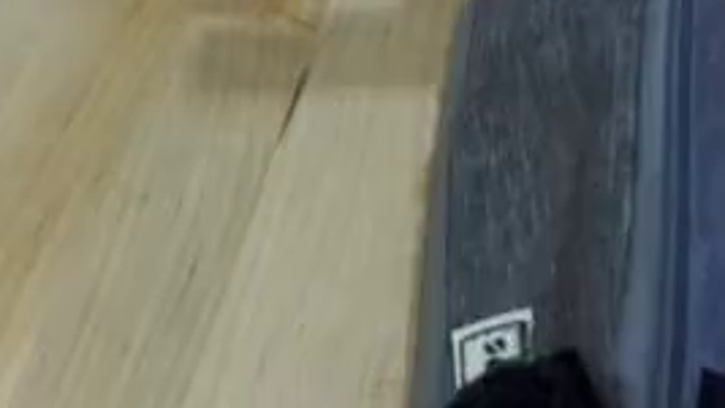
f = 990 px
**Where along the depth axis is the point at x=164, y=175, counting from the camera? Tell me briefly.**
Estimated at 0.307 m.

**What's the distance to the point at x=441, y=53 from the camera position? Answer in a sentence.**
It's about 0.337 m away.

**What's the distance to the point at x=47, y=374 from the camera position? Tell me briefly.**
0.266 m, roughly.

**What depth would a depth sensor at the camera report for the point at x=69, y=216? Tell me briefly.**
Looks like 0.298 m.

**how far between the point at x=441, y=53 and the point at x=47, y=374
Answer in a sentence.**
My estimate is 0.164 m.

